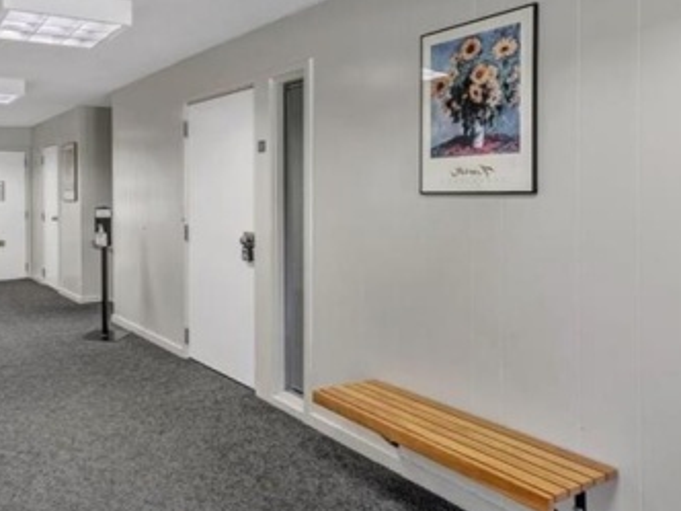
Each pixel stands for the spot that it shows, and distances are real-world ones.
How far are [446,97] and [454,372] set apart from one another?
118 centimetres

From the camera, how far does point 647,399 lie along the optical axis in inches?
88.1

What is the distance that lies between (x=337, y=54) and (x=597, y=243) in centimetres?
162

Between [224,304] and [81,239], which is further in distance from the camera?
[81,239]

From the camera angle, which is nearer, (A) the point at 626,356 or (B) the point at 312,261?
(A) the point at 626,356

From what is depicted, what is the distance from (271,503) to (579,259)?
1597 mm

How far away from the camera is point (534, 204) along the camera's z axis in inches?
96.6

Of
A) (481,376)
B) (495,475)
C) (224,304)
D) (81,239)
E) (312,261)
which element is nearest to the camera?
(495,475)

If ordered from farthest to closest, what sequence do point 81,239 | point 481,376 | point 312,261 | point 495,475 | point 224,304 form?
point 81,239, point 224,304, point 312,261, point 481,376, point 495,475

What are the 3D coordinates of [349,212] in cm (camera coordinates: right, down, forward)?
(2, -24, 323)

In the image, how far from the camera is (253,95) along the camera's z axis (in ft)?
12.5

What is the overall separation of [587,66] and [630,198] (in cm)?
48

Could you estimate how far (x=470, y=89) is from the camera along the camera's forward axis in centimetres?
260

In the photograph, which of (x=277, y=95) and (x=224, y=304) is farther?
(x=224, y=304)

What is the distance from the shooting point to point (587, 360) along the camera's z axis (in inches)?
93.2

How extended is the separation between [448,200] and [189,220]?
2.48m

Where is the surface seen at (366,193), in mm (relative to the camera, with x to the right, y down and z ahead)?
(104, -325, 3122)

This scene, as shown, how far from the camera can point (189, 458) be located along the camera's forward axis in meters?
3.09

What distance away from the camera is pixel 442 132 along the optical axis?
2721mm

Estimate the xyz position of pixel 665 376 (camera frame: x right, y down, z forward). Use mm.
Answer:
(985, 356, 2192)

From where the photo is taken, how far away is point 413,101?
2.84 m

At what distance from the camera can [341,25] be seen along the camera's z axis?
10.4ft

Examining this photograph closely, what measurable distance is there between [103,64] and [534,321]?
11.7ft
